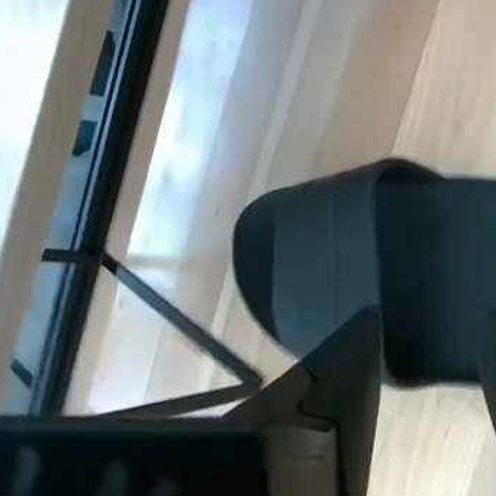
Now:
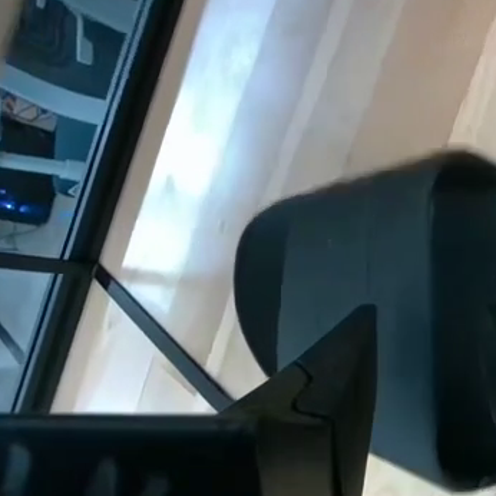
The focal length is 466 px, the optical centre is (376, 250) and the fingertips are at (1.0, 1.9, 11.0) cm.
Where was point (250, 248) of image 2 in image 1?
[243, 237]
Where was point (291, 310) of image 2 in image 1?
[284, 291]
